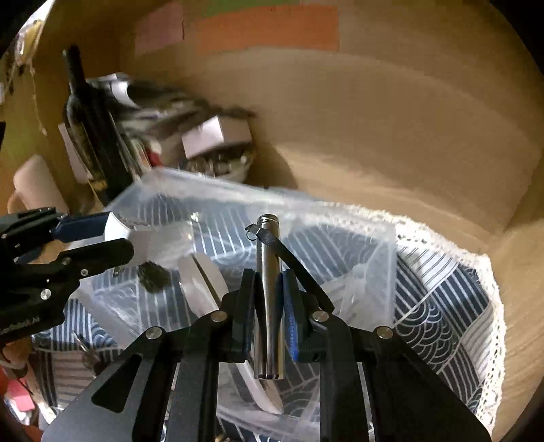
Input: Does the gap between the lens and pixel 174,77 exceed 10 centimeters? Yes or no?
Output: Yes
